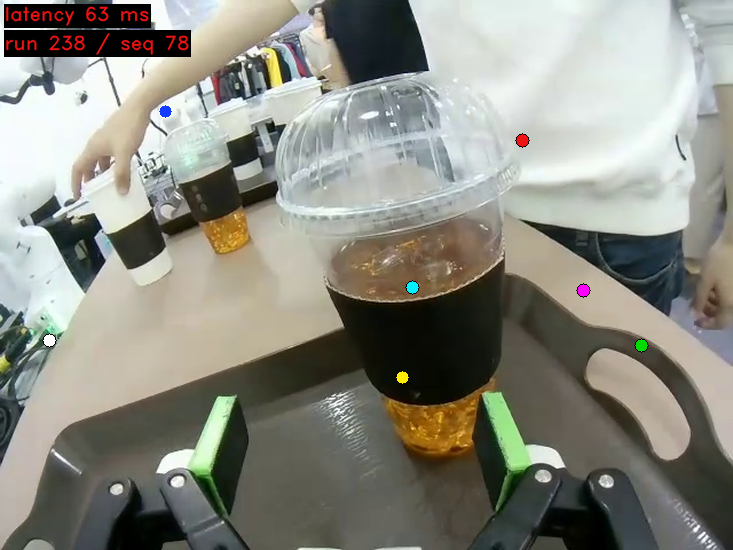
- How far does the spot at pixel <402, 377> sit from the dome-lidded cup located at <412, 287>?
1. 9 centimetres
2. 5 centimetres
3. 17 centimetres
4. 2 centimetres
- 2
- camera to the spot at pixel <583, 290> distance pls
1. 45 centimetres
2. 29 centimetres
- 2
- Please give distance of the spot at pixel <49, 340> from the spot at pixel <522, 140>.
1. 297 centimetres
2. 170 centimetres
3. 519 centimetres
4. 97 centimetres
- 4
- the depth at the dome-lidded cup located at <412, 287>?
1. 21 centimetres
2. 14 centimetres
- 2
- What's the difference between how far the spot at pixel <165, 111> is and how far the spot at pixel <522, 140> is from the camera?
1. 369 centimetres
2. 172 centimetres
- 2
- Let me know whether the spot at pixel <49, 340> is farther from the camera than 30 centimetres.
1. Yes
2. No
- 1
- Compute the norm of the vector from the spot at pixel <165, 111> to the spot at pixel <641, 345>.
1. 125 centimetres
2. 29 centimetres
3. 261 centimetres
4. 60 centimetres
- 3
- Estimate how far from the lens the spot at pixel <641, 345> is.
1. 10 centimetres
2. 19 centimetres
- 2
